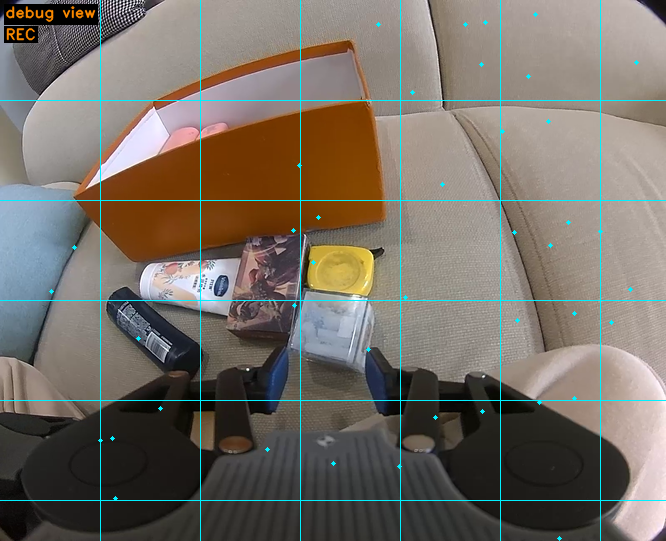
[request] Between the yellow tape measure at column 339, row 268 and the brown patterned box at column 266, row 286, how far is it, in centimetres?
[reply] 6.0
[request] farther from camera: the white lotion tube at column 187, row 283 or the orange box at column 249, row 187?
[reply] white lotion tube
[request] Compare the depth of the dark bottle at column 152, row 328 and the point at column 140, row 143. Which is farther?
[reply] point at column 140, row 143
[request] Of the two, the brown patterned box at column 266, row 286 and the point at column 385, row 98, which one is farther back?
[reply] point at column 385, row 98
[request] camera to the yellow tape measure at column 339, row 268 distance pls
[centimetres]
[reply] 24.3
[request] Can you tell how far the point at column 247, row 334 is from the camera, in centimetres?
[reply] 23.8
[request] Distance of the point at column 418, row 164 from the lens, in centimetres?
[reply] 30.8
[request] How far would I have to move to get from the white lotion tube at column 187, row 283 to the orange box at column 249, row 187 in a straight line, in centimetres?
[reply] 10.7
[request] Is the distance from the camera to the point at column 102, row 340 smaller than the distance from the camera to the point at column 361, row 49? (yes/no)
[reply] Yes
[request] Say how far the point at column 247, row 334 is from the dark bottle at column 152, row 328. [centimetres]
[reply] 9.2
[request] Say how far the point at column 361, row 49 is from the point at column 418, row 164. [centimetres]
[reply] 21.2
